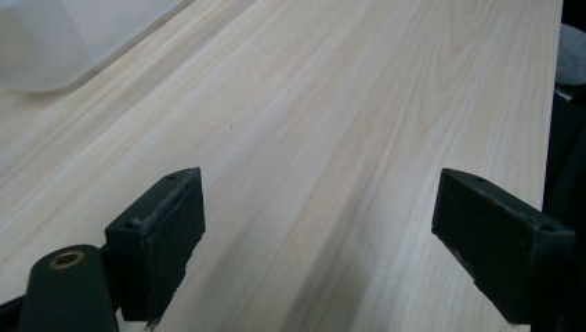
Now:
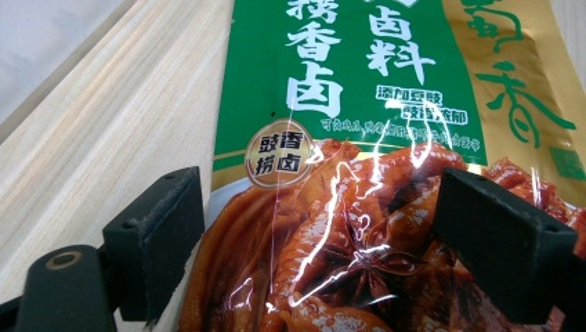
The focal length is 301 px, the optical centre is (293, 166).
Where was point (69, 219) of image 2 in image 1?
[226, 44]
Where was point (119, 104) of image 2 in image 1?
[252, 0]
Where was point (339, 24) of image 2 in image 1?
out of view
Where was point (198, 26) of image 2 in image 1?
out of view
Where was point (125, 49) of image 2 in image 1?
out of view
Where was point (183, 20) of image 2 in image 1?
out of view
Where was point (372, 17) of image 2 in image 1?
out of view
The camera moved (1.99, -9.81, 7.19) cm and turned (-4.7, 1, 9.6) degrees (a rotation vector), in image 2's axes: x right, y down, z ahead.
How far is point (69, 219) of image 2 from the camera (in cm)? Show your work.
Same point in image 1: (226, 44)
Lens distortion: small
Without the rotation = (226, 44) rotated by (4.7, -1, -9.6) degrees = (196, 28)
Parallax in y = 28 − 219 = -191 px
Pixels from centre = 28 − 166 = -138 px
Depth = (focal length × move down − pixels from centre × move ahead) / parallax = (301 × (-9.81) − (-138) × 7.19) / (-191) = (-2952.81 − (-992.22)) / (-191) = -1960.59 / (-191) = 10.3 cm
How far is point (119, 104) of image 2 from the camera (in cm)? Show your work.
Same point in image 1: (252, 0)
Lens distortion: small
Without the rotation = (252, 0) rotated by (4.7, -1, -9.6) degrees = (214, -24)
Parallax in y = -24 − 104 = -128 px
Pixels from centre = -24 − 166 = -190 px
Depth = (focal length × move down − pixels from centre × move ahead) / parallax = (301 × (-9.81) − (-190) × 7.19) / (-128) = (-2952.81 − (-1366.1)) / (-128) = -1586.71 / (-128) = 12.4 cm
